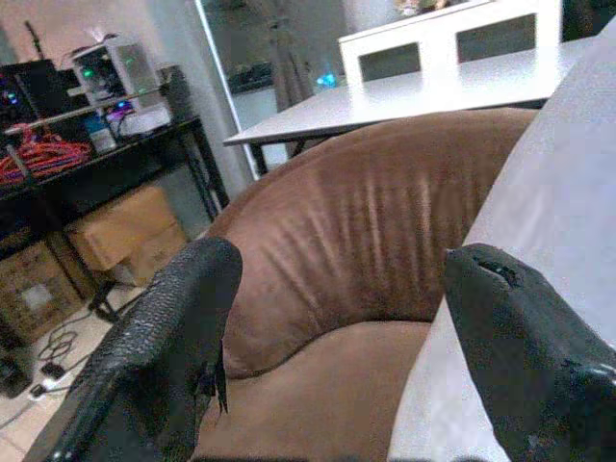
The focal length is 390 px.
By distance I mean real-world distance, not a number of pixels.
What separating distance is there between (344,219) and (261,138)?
426mm

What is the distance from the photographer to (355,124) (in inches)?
35.81

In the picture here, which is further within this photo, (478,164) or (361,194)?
(361,194)

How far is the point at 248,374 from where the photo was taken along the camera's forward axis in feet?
2.469

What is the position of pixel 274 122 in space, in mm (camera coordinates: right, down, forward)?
(-115, -332, 1192)

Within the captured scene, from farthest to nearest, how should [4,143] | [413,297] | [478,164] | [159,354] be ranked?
[4,143], [413,297], [478,164], [159,354]

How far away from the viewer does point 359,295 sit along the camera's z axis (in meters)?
0.796

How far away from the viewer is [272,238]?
759 millimetres

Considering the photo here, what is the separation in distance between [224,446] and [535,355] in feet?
2.218

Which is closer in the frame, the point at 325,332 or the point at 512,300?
the point at 512,300

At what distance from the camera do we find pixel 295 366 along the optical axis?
75.5cm

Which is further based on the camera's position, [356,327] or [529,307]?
[356,327]

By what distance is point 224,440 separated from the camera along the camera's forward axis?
64.3 centimetres

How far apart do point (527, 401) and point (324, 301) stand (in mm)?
738

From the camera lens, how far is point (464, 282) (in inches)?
3.59

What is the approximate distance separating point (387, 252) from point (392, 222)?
0.190ft

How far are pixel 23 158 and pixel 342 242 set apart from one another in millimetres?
1361

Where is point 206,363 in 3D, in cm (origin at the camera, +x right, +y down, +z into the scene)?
(-2.1, 2.6, 7.8)

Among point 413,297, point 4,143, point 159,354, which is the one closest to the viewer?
point 159,354

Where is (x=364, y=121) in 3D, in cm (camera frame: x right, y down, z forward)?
(11.8, -25.3, 90.0)

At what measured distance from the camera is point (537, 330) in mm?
66

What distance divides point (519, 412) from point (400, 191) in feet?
2.244

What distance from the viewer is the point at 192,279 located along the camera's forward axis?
2.97 inches
